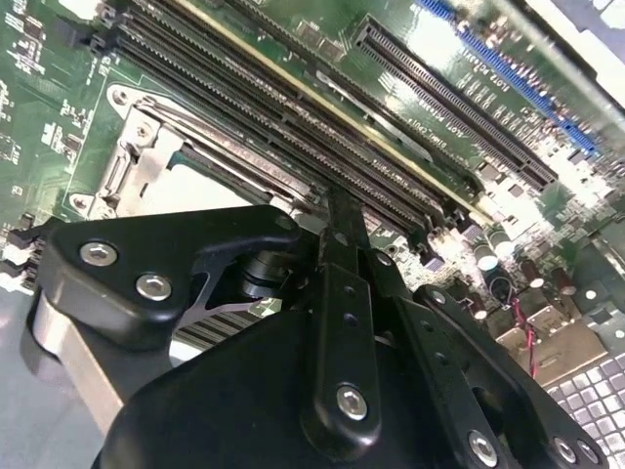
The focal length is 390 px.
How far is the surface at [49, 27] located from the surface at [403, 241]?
I'd say 15.8 cm.
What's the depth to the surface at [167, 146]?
Approximately 14.7 cm.
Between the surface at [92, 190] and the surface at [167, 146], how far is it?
I get 4.8 cm.
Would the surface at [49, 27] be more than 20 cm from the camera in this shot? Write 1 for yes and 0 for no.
0
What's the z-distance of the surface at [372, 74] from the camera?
I'd say 13.4 cm.
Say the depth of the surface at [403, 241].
It's roughly 17.6 cm from the lens.
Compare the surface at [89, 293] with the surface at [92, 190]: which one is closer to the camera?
I'd say the surface at [89, 293].
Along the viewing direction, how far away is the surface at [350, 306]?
Its depth is about 8.7 cm.
